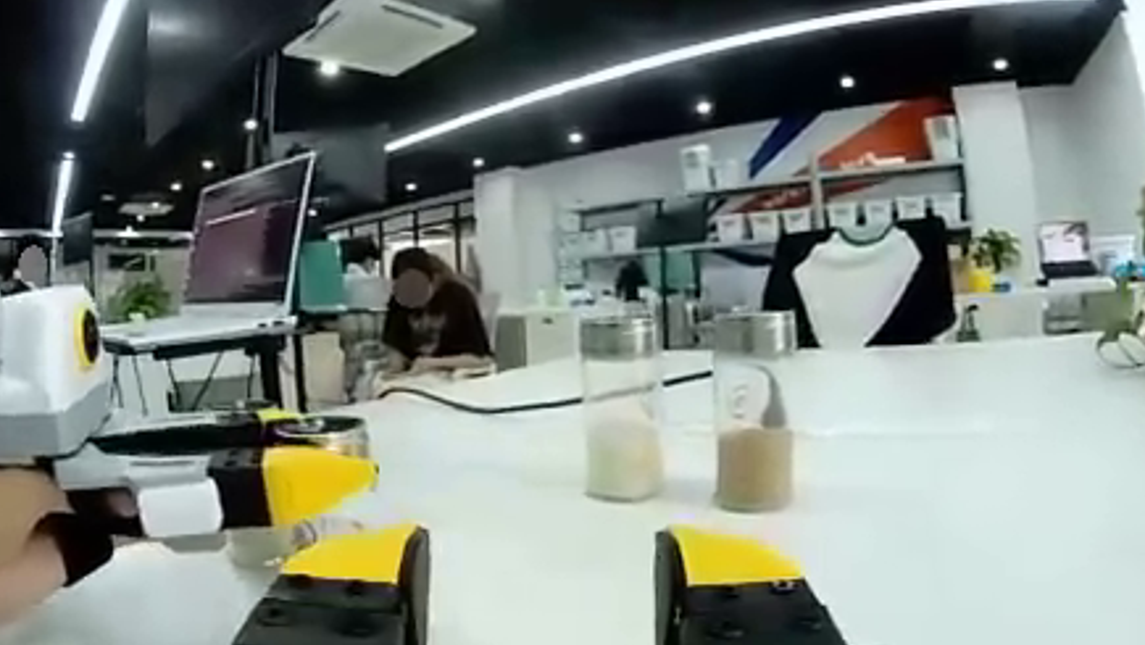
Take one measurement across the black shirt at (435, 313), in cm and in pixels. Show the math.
Actual size ≈ 27.3 cm
Endpoints: (435, 291), (437, 354)
Size in the image = √((437 - 435)² + (354 - 291)²) = 63 px
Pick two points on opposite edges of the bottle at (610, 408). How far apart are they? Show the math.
Actual size ≈ 5.0 cm
Endpoints: (581, 409), (658, 407)
Size in the image = √((658 - 581)² + (409 - 407)²) = 77 px
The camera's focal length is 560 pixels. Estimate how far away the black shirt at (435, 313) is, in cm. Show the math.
Distance = focal length × actual size / size in the image = 560 × 27.3 / 63 = 242.7 cm
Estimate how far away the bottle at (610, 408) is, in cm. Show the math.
Distance = focal length × actual size / size in the image = 560 × 5.0 / 77 = 36.4 cm
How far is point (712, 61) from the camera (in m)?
4.675
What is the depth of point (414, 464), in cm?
45.6
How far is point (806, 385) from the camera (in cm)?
67.1
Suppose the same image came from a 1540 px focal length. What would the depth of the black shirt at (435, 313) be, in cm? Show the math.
Distance = focal length × actual size / size in the image = 1540 × 27.3 / 63 = 667.3 cm
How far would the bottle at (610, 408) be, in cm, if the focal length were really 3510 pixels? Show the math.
Distance = focal length × actual size / size in the image = 3510 × 5.0 / 77 = 227.9 cm
